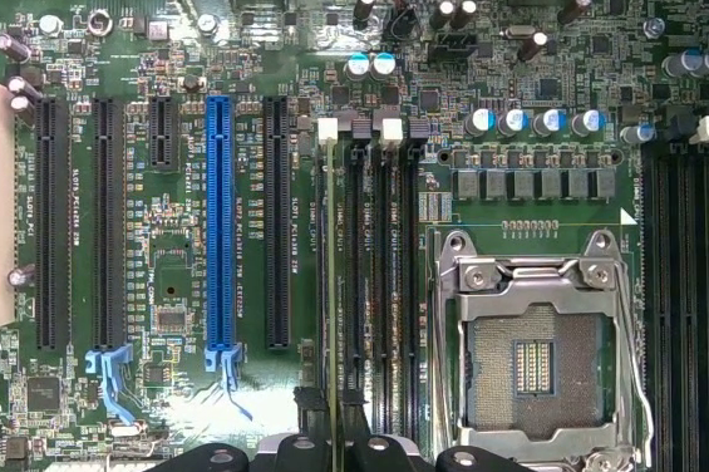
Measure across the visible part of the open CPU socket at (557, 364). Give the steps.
Actual size ≈ 7.6 cm
Edge pixels: (433, 366), (637, 364)
Size in pixels = √((637 − 433)² + (366 − 364)²) = 204 px
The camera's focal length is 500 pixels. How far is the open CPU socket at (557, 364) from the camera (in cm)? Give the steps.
Depth = focal length × actual size ÷ size in pixels = 500 × 7.6 ÷ 204 = 18.6 cm
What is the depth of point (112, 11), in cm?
18.4
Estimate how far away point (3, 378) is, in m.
0.181
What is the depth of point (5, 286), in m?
0.174
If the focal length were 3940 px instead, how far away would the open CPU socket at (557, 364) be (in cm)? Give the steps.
Depth = focal length × actual size ÷ size in pixels = 3940 × 7.6 ÷ 204 = 146.8 cm
